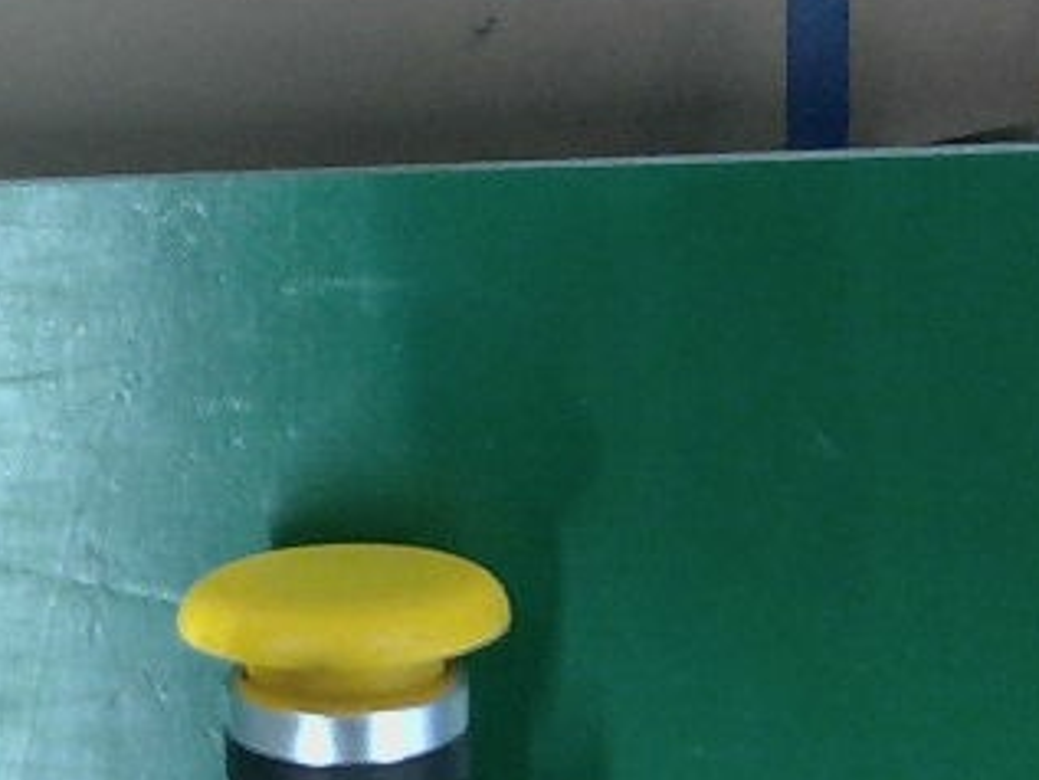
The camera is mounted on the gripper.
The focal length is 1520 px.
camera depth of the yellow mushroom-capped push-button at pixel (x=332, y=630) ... 17.9cm
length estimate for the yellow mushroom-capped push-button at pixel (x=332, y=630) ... 4.0cm
